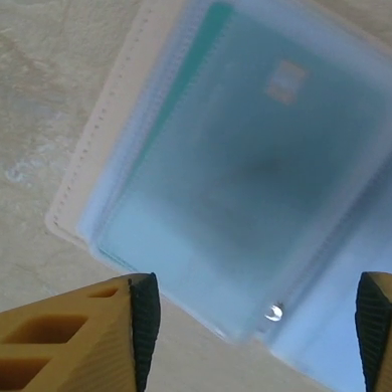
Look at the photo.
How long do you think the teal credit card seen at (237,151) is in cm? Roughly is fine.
~9 centimetres.
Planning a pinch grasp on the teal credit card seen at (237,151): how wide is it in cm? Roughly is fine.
~6 centimetres.
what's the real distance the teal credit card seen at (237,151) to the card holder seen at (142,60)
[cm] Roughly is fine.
~4 centimetres.
